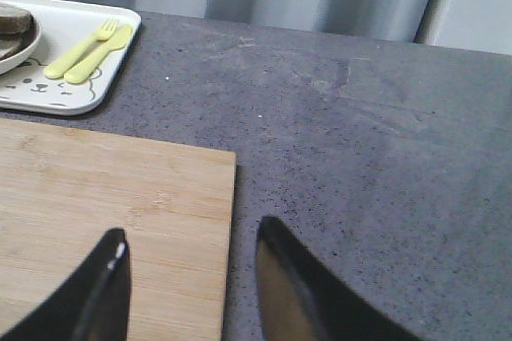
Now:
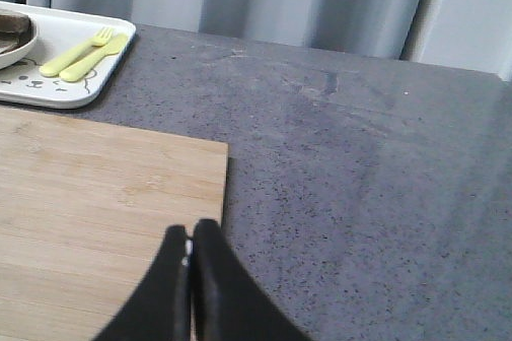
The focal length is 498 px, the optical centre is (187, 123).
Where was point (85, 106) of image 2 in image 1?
[91, 111]
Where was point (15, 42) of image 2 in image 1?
[18, 42]
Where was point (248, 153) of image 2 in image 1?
[257, 159]
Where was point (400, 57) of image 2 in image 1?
[415, 39]
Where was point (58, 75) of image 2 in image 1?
[63, 77]
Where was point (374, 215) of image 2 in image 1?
[385, 227]
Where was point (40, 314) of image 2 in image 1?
out of view
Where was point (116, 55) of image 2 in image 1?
[121, 50]
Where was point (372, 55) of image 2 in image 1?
[385, 38]
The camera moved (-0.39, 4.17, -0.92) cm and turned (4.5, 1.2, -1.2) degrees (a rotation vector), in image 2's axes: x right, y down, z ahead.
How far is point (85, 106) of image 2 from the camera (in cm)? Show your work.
Same point in image 1: (91, 111)
Lens distortion: small
Corrected for the turn = (91, 111) rotated by (-4.5, -1.2, 1.2) degrees = (80, 148)
Shift in y = 148 − 106 = 42 px
Pixels from centre = 148 − 123 = 25 px
Depth = (focal length × move down − pixels from centre × move ahead) / shift = (498 × 4.17 − 25 × (-0.92)) / 42 = (2076.66 − (-23)) / 42 = 2099.66 / 42 = 50.0 cm
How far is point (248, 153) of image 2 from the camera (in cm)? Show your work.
Same point in image 1: (257, 159)
Lens distortion: small
Corrected for the turn = (257, 159) rotated by (-4.5, -1.2, 1.2) degrees = (246, 200)
Shift in y = 200 − 153 = 47 px
Pixels from centre = 200 − 123 = 77 px
Depth = (focal length × move down − pixels from centre × move ahead) / shift = (498 × 4.17 − 77 × (-0.92)) / 47 = (2076.66 − (-70.84)) / 47 = 2147.5 / 47 = 45.7 cm
